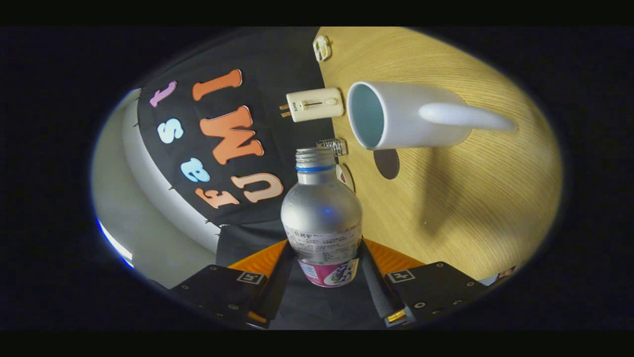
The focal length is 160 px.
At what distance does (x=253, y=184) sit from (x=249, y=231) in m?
0.643

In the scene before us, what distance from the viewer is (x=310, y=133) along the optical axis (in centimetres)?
85.2

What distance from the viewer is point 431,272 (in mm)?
61

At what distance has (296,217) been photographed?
4.01 inches

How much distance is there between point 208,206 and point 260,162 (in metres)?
0.733

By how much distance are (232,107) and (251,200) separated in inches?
31.63

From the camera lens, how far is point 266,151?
0.888 m

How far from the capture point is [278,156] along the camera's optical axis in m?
0.931

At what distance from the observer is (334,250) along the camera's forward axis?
4.15 inches

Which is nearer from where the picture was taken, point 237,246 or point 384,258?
point 384,258

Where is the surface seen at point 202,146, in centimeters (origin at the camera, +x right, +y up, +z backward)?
(-69.9, 26.6, -75.1)

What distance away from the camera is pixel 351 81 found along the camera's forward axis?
0.288 meters

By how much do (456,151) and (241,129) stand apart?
0.895 meters

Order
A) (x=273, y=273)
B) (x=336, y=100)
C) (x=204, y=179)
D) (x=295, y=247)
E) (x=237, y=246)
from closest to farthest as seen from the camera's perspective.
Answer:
(x=273, y=273), (x=295, y=247), (x=336, y=100), (x=204, y=179), (x=237, y=246)

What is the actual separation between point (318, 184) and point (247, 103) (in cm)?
79.3

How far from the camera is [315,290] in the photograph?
914mm

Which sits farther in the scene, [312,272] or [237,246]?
[237,246]

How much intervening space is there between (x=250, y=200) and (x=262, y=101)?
33.09 inches

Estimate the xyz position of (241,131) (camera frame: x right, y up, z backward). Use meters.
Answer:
(-0.423, 0.330, -0.757)

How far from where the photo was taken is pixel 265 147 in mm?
865

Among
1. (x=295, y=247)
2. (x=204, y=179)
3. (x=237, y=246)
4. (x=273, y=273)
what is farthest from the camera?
(x=237, y=246)

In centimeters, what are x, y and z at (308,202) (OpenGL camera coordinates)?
(-0.8, -1.3, -10.1)

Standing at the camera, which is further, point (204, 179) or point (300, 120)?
point (204, 179)
